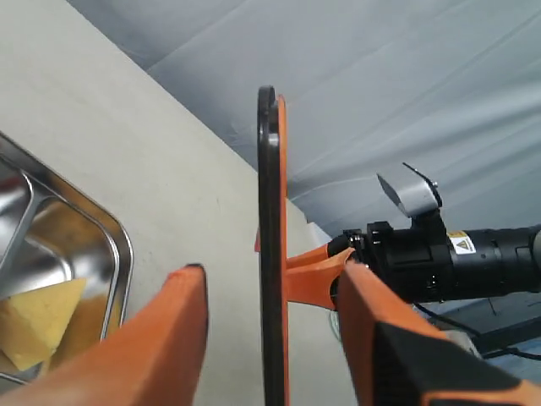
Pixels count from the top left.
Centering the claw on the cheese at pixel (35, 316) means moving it 16.3cm to the left and 11.6cm down.
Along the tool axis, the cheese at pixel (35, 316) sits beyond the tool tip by 13.9cm.
